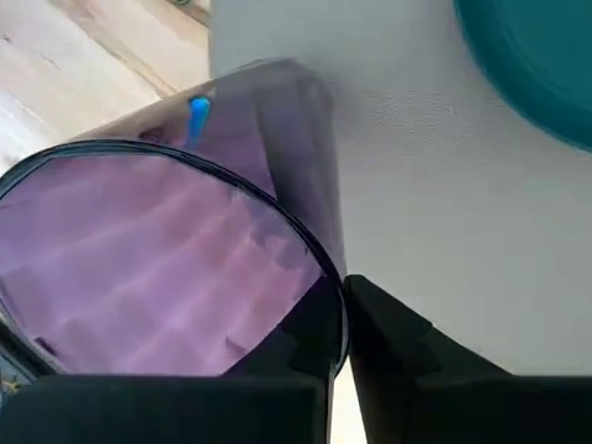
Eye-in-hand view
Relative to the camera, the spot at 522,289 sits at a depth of 23.8 cm.
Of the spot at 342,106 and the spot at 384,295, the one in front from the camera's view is the spot at 384,295.
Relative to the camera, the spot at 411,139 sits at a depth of 23.6 cm.
